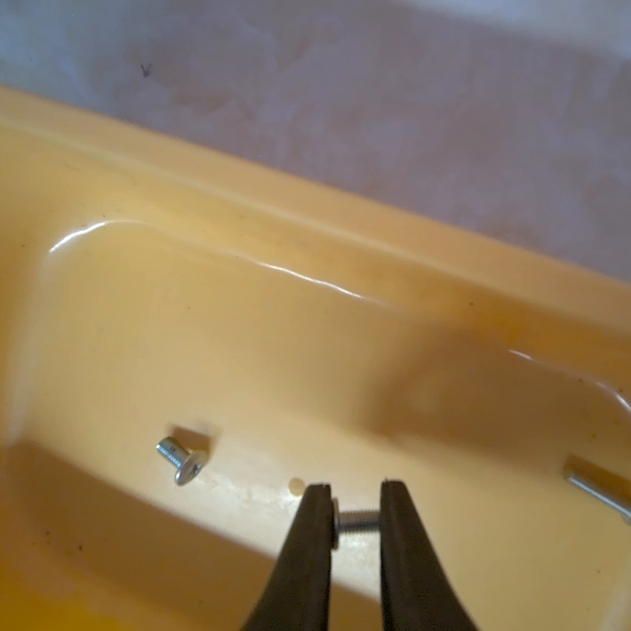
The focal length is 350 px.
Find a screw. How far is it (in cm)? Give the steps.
Pixel: (189, 461)
Edges: (175, 440), (195, 476)
Span in pixels = √((195 - 175)² + (476 - 440)²) = 41 px
True span ≈ 1.4 cm
Distance = focal length × true span / span in pixels = 350 × 1.4 / 41 = 12.0 cm
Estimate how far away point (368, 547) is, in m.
0.123
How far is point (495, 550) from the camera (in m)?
0.118
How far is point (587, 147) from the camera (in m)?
0.108
